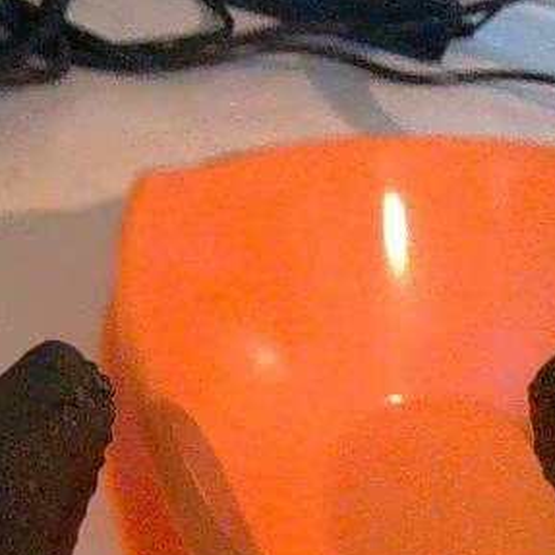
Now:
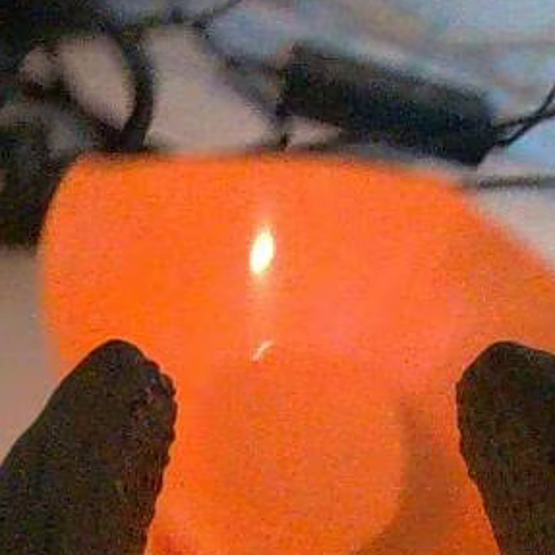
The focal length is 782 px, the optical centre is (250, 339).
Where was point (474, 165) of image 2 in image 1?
[436, 58]
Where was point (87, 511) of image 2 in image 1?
on the gripper
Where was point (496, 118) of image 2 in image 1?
[458, 4]
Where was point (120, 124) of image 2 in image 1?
[29, 7]
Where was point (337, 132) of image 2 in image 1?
[283, 21]
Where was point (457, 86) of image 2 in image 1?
out of view
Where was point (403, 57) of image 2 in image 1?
out of view
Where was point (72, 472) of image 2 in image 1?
on the gripper
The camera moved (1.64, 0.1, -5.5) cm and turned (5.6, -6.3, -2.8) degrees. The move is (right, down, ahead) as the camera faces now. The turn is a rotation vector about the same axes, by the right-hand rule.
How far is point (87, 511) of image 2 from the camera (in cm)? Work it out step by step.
In image 1: it moves with the camera, so can't triangulate
Depth ≈ 7.1 cm
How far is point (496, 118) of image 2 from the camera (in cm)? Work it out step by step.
In image 1: (458, 4)
Lens distortion: small
Without the rotation = (458, 4) rotated by (-5.6, 6.3, 2.8) degrees = (558, 93)
Parallax in x = 558 − 496 = 62 px
Pixels from centre = 558 − 250 = 308 px
Depth = (focal length × move right − pixels from centre × move ahead) ÷ parallax = (782 × 1.64 − 308 × (-5.5)) ÷ 62 = (1282.48 − (-1694)) ÷ 62 = 2976.48 ÷ 62 = 48.0 cm
